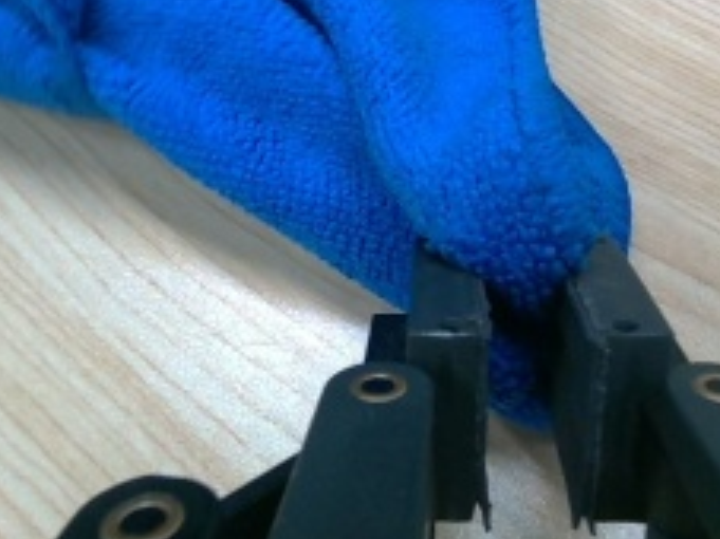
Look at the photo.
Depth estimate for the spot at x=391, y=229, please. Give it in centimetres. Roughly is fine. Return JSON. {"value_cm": 10}
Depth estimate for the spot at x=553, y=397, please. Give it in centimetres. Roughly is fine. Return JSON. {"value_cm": 8}
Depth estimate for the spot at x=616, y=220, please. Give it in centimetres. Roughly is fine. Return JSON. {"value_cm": 10}
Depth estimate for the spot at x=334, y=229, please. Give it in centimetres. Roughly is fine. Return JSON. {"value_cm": 10}
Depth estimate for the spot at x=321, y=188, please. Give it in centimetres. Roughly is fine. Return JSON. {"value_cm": 10}
